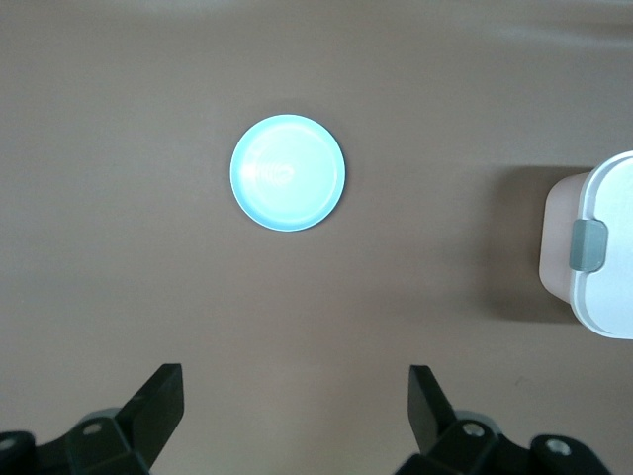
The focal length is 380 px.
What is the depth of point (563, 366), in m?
0.65
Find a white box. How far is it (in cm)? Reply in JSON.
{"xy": [606, 259], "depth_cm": 47.3}
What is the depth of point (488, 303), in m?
0.64
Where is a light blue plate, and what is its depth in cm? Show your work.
Position in the image: (289, 172)
Edge pixels: (229, 173), (345, 173)
Apparent span = 345 - 229 = 116 px
Physical span: about 18.8 cm
Depth = focal length * physical span / apparent span = 380 * 18.8 / 116 = 61.6 cm
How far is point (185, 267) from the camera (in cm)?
66.1
